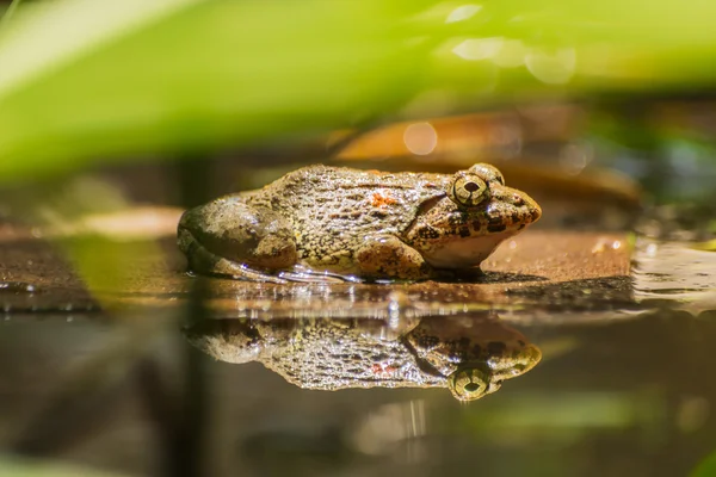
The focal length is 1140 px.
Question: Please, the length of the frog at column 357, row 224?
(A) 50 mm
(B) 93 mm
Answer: A

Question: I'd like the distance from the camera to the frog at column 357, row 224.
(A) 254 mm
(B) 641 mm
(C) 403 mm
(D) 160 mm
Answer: D

